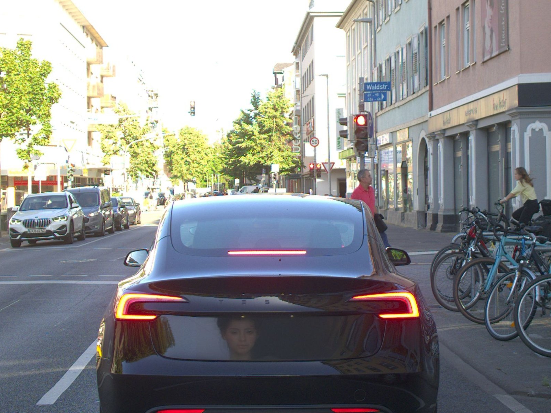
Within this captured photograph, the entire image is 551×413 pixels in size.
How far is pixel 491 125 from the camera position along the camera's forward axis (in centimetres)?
3179

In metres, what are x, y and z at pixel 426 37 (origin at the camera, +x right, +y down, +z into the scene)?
(5.42, -6.02, 42.32)

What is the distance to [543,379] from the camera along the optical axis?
9.25m

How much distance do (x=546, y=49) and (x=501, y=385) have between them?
1924 centimetres

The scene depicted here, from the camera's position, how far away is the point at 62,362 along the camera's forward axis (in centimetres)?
1025

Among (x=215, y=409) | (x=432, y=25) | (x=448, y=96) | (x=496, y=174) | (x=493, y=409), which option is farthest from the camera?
(x=432, y=25)

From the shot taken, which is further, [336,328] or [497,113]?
[497,113]

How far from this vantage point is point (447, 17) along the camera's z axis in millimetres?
38203

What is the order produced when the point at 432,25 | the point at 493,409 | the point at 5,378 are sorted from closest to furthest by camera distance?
the point at 493,409 → the point at 5,378 → the point at 432,25

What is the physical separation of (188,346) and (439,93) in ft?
116

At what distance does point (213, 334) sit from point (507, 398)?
3.54 m

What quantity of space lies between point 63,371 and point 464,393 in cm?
333

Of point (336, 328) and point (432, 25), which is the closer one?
point (336, 328)

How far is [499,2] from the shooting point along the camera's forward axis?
3041 centimetres

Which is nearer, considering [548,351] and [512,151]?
[548,351]

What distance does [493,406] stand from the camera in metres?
8.13

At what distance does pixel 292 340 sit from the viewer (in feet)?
18.9

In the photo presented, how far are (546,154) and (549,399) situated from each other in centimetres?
1940

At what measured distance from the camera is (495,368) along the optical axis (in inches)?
384

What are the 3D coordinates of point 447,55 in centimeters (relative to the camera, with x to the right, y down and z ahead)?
(566, -495, 3883)

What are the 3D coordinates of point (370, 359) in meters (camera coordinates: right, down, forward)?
(0.46, 0.74, 5.74)

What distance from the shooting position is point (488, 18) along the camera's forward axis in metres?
32.0

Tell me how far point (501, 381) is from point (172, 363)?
4160mm
